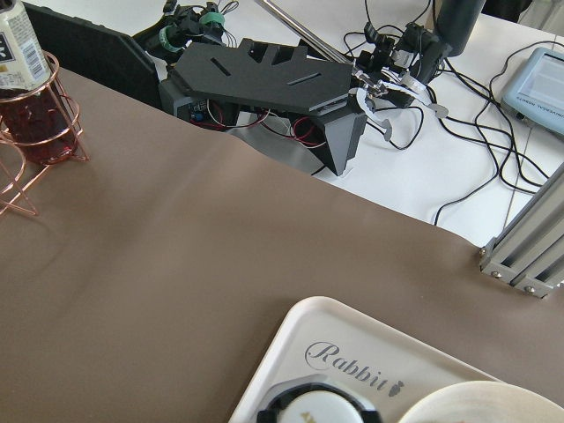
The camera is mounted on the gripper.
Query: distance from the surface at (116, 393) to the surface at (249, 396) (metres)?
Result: 0.113 m
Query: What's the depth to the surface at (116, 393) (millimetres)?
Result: 345 mm
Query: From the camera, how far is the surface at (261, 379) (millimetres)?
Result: 350 mm
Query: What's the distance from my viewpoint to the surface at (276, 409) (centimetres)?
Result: 16.3 cm
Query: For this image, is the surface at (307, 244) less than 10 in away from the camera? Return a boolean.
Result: false
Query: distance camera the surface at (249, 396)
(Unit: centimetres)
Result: 34.1 cm
